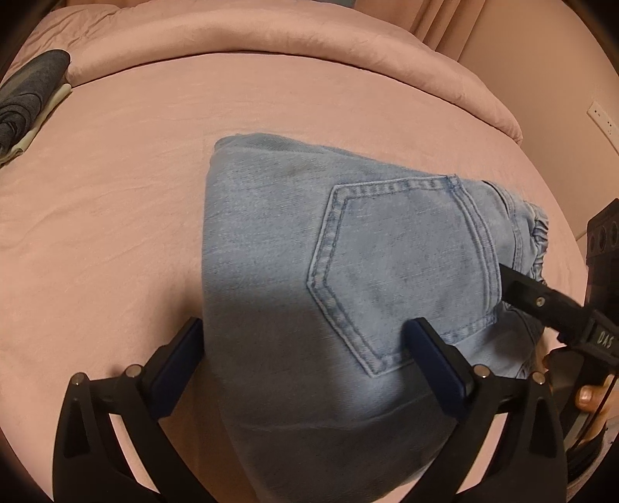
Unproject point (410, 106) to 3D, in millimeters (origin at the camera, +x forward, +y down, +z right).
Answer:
(284, -225, 151)

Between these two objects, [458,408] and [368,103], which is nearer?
[458,408]

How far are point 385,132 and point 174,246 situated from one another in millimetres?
218

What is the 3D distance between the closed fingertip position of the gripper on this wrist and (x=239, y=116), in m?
0.169

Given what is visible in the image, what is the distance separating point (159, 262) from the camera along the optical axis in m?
0.108

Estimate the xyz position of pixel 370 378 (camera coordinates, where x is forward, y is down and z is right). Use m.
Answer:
(0.092, 0.053, 0.026)

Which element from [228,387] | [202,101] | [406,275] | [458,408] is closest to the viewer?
[458,408]

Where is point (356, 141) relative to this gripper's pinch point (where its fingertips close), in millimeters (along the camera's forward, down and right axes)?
(60, -136, 42)

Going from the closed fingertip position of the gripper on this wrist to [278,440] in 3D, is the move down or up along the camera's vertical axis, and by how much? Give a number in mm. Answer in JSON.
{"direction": "down", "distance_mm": 41}

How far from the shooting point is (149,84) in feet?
0.593

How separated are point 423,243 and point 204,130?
17.3 centimetres

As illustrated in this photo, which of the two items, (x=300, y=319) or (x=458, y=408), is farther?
(x=300, y=319)

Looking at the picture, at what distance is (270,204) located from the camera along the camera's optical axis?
0.360 ft

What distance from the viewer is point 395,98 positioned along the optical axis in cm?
28.3

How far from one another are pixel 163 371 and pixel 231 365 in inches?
1.20

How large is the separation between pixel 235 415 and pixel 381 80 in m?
0.462

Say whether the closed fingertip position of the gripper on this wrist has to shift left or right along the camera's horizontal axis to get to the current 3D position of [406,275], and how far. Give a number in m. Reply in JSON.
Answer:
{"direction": "right", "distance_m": 0.047}

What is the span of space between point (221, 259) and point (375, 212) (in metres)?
0.077

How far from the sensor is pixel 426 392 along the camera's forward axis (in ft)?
0.307

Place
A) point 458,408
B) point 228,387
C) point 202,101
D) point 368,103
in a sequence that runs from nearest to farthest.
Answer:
point 458,408 < point 228,387 < point 202,101 < point 368,103

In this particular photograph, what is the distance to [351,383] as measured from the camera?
0.090 meters

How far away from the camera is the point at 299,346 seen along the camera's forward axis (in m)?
0.092

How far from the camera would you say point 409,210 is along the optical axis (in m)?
0.120

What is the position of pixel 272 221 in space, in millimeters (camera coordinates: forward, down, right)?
(107, -16, -17)

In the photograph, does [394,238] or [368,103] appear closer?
[394,238]

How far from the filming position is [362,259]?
0.107m

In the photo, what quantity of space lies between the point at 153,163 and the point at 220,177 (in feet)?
0.226
